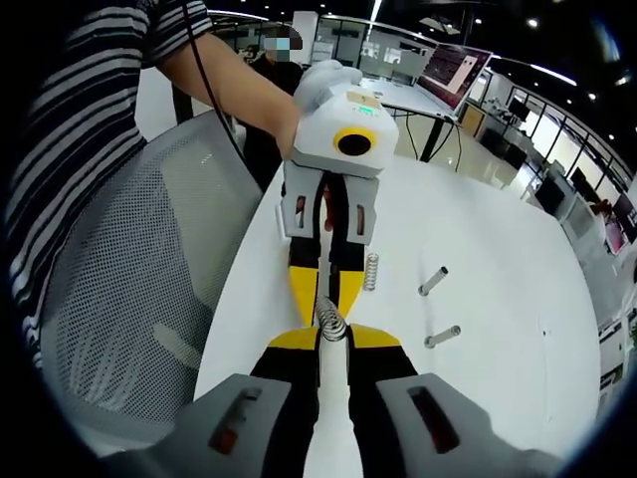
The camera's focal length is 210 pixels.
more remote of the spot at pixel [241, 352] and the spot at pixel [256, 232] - the spot at pixel [256, 232]
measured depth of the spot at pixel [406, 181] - 442 mm
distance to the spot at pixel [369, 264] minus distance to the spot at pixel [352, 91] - 161 mm
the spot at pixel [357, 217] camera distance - 175 mm
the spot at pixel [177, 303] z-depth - 193 mm
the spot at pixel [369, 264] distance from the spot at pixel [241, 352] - 196 mm
